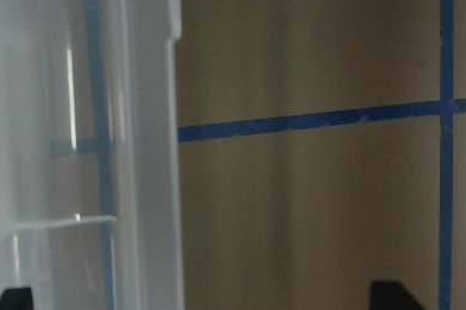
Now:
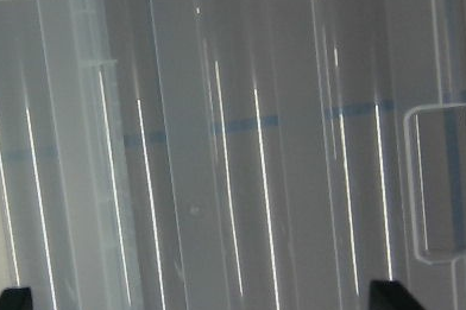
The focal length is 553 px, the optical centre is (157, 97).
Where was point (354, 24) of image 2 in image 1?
[347, 6]
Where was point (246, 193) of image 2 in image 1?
[195, 224]
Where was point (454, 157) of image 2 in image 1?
[448, 180]
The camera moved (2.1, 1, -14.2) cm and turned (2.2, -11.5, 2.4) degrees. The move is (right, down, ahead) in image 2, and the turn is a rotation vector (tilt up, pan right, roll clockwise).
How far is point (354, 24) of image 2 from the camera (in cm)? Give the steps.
Match in image 1: (347, 6)
Lens distortion: small
Corrected for the turn = (347, 6) rotated by (-2.2, 11.5, -2.4) degrees = (476, 9)
Parallax in x = 476 - 354 = 122 px
Pixels from centre = 476 - 157 = 319 px
Depth = (focal length * move right - pixels from centre * move ahead) / parallax = (553 * 2.1 - 319 * (-14.2)) / 122 = (1161.3 - (-4529.8)) / 122 = 5691.1 / 122 = 46.6 cm
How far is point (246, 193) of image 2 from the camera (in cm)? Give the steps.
Match in image 1: (195, 224)
Lens distortion: small
Corrected for the turn = (195, 224) rotated by (-2.2, 11.5, -2.4) degrees = (317, 247)
Parallax in x = 317 - 246 = 71 px
Pixels from centre = 317 - 157 = 160 px
Depth = (focal length * move right - pixels from centre * move ahead) / parallax = (553 * 2.1 - 160 * (-14.2)) / 71 = (1161.3 - (-2272)) / 71 = 3433.3 / 71 = 48.4 cm
